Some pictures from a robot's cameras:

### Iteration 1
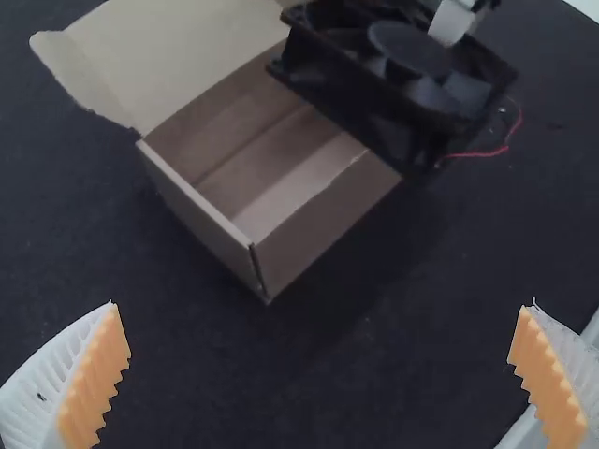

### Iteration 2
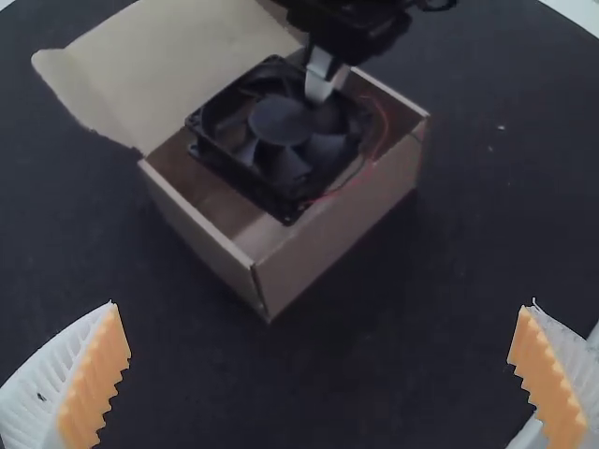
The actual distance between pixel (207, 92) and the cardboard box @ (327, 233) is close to 0.144 m.
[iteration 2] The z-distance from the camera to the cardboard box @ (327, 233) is 0.355 m.
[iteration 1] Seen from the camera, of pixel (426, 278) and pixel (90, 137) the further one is pixel (90, 137).
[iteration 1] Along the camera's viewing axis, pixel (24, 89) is 0.511 m out.
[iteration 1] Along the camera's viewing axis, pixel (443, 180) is 0.428 m out.
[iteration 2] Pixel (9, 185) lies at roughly 0.454 m from the camera.
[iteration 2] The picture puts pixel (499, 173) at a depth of 0.447 m.
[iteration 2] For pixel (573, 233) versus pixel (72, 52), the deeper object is pixel (573, 233).
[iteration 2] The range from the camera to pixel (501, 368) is 0.355 m.
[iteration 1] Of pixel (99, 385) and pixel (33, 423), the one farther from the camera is pixel (99, 385).
